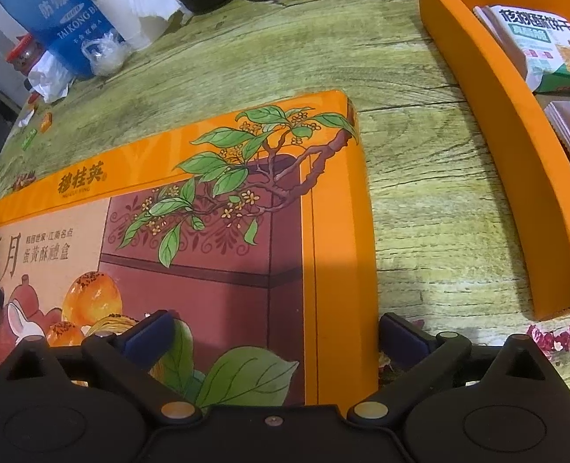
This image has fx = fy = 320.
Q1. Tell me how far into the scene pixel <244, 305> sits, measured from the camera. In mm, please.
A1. ~127 millimeters

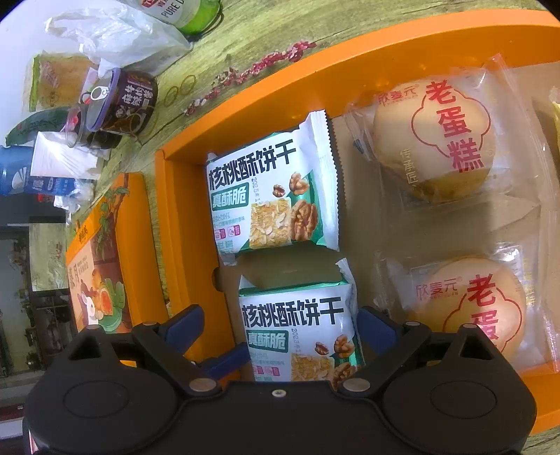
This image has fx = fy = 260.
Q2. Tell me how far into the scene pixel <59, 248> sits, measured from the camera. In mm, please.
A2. ~835 millimeters

